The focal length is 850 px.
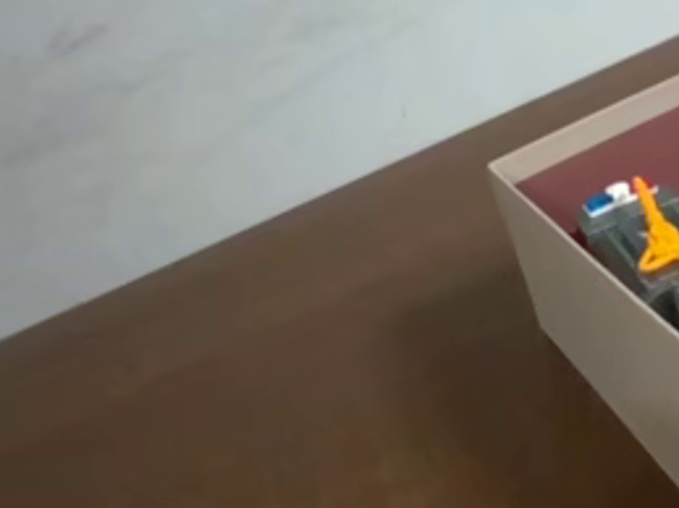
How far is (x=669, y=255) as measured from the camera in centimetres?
28.8

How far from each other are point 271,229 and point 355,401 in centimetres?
23.8

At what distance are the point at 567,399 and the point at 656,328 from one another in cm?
12.3

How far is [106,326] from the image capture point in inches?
23.57

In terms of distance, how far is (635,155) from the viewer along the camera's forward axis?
1.222 ft

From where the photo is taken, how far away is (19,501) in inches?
18.00

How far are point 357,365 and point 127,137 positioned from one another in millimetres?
265

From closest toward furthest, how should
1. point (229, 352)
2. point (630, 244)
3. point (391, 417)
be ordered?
1. point (630, 244)
2. point (391, 417)
3. point (229, 352)

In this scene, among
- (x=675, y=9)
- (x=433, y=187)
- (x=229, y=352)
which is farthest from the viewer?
(x=675, y=9)

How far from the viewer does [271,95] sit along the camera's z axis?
2.004ft

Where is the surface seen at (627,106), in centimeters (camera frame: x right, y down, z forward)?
(12.7, -6.5, 36.4)

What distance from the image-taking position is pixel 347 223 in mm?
584

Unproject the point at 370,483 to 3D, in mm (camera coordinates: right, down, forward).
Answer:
(14, 97, 364)

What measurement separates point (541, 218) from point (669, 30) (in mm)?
410

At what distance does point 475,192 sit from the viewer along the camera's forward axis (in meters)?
0.553

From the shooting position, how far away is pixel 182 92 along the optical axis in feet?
1.964

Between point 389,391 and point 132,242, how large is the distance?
29.5cm

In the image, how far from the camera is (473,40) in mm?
620

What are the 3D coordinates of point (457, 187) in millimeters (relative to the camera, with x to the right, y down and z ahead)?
(80, -45, 567)

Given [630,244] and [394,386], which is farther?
[394,386]

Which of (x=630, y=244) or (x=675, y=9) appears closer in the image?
(x=630, y=244)

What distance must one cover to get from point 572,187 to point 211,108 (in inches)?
12.30

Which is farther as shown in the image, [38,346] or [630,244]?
[38,346]
